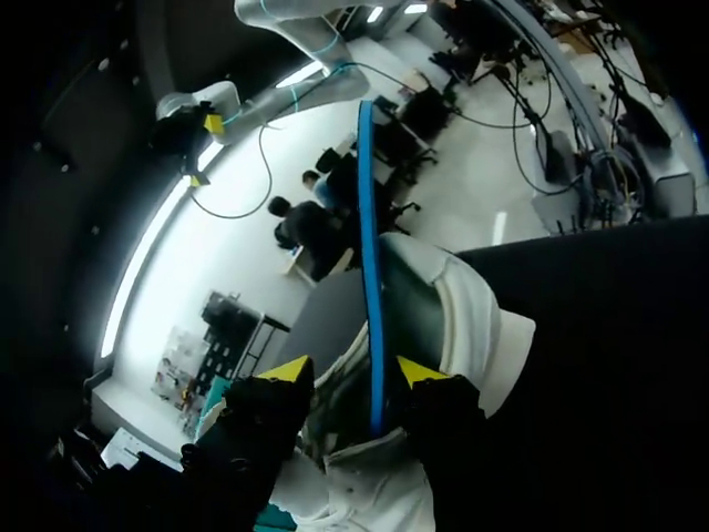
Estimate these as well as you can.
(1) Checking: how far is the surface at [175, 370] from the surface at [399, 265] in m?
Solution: About 3.50 m.
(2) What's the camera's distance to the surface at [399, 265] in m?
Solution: I'd say 0.12 m.
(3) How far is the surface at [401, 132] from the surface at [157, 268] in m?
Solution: Somewhere around 3.78 m.
